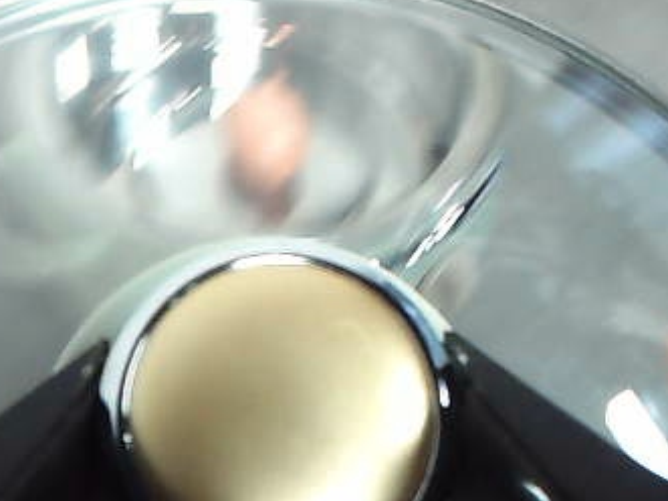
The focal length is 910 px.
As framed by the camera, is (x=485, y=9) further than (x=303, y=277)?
Yes

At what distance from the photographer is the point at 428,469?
0.10 meters

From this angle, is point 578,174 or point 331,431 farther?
point 578,174

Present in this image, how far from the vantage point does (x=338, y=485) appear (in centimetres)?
10.1

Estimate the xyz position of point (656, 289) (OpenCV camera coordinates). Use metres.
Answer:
(0.066, 0.008, 0.193)

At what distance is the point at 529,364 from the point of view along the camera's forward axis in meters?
0.20

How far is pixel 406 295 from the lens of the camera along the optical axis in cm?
11.6

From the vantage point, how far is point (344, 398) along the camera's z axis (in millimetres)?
105

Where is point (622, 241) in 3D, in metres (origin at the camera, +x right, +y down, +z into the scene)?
(0.060, -0.002, 0.197)

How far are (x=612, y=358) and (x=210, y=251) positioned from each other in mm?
109

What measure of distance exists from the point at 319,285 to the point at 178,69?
0.348ft

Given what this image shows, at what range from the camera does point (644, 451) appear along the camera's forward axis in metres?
0.19

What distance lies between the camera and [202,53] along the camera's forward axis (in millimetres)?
204

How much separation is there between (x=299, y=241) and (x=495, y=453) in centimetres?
3.5

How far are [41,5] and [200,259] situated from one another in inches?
4.15

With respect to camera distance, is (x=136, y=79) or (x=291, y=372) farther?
(x=136, y=79)

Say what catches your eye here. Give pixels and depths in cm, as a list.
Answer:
- round knob (283, 433): 10.3 cm

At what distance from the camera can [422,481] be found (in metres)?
0.10
